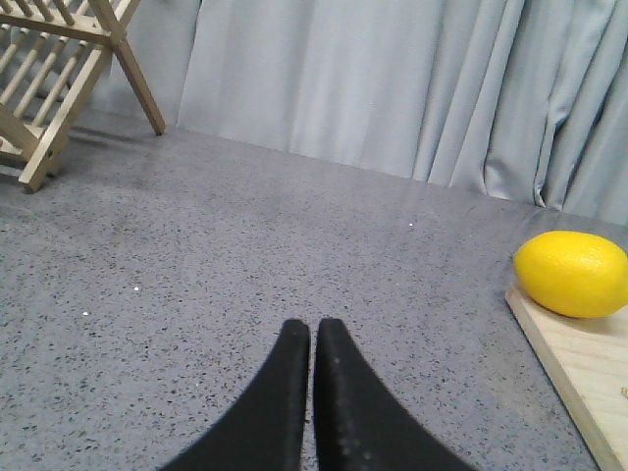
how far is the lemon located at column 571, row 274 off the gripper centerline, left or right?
Right: 19 cm.

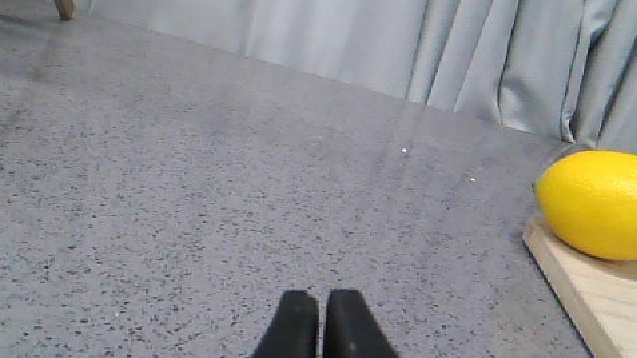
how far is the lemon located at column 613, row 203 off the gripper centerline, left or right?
Right: 17 cm.

